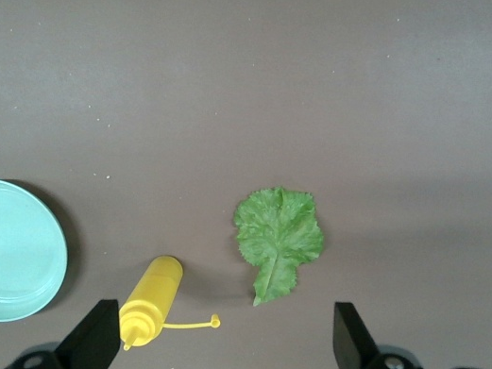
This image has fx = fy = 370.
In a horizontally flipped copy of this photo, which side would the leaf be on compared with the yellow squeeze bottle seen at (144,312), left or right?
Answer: left
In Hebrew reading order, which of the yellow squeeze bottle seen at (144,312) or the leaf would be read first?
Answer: the leaf
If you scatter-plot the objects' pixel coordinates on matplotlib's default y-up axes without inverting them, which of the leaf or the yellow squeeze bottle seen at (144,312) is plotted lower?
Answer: the leaf
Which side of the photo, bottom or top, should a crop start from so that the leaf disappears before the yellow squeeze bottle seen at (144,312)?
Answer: top
